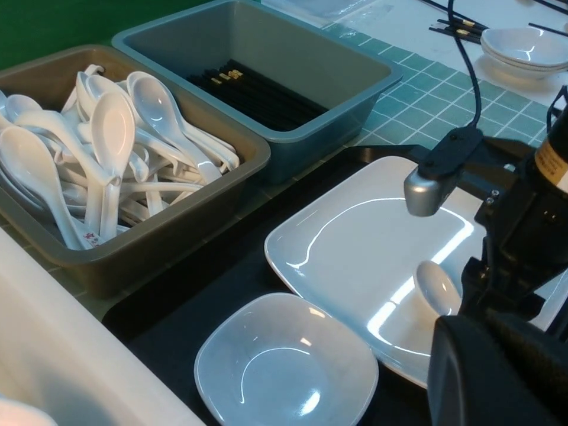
What's the depth of the spoon at pixel 436,288 in this frame in centimeters? Roughly is fine. Write numbers in words.
Forty-eight centimetres.
How far is the point at 210,238 from me, looking through this camera in centimeters? Roughly is fine. Write numbers in words.
Fifty-four centimetres.
Give me the range from the camera to the point at 515,235. Report lengths in centimeters. Roughly is fine. Write numbers in words.
Thirty-six centimetres.
